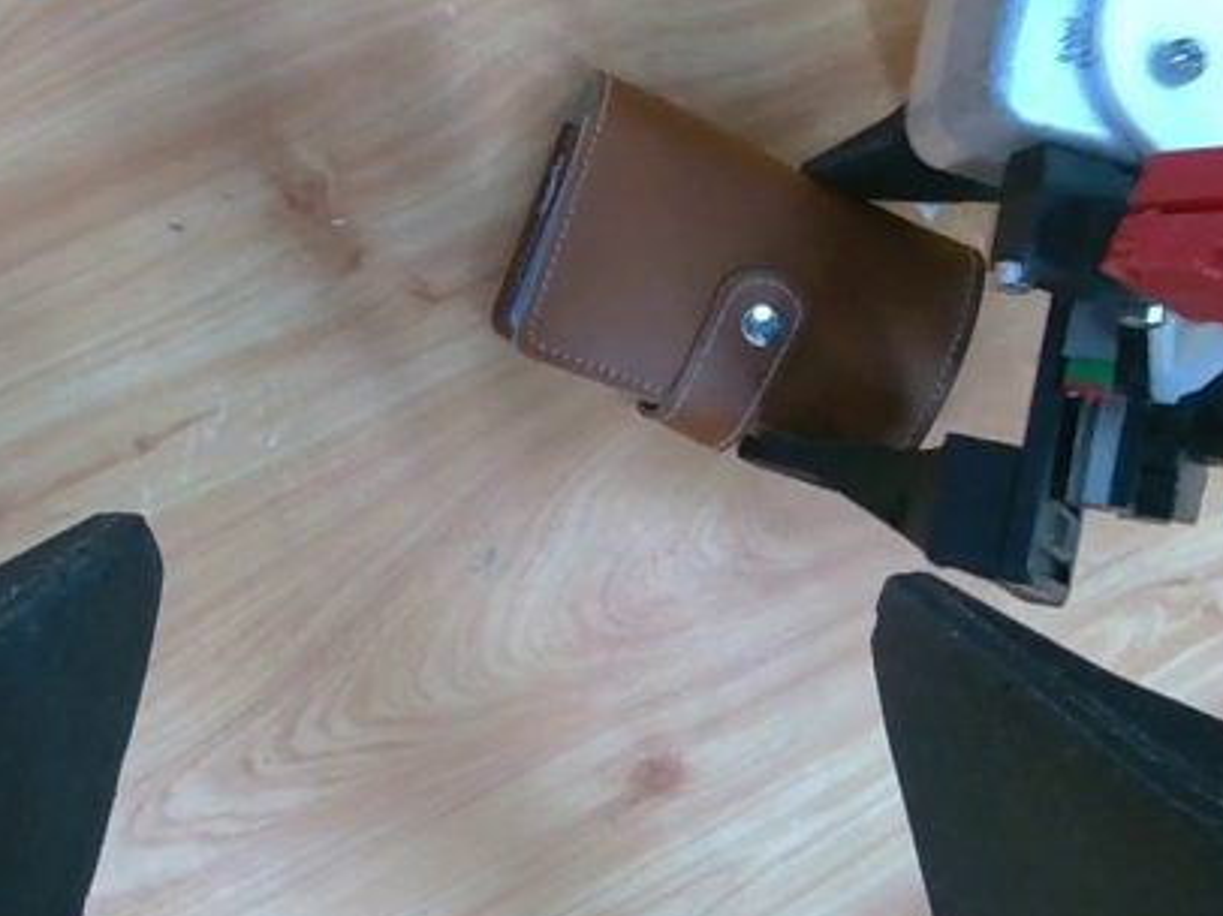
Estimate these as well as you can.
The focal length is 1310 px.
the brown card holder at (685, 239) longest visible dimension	10.8 cm
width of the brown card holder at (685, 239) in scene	6.7 cm
